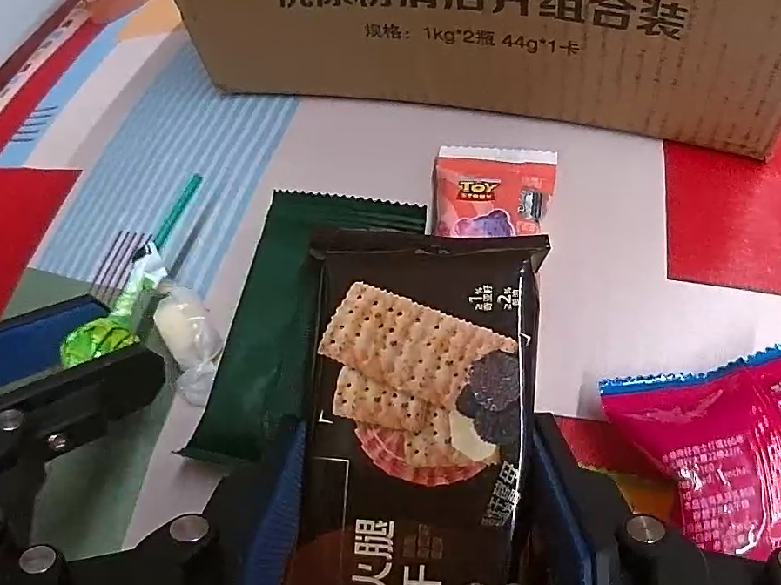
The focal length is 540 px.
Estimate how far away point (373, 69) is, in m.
0.185
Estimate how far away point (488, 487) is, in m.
0.103
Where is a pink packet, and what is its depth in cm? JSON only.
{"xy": [746, 449], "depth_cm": 9.5}
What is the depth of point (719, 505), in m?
0.090
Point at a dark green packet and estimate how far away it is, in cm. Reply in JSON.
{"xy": [268, 343], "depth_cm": 14.3}
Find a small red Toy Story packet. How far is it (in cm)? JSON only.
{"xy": [494, 197], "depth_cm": 15.9}
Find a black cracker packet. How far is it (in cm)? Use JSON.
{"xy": [421, 466], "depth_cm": 10.7}
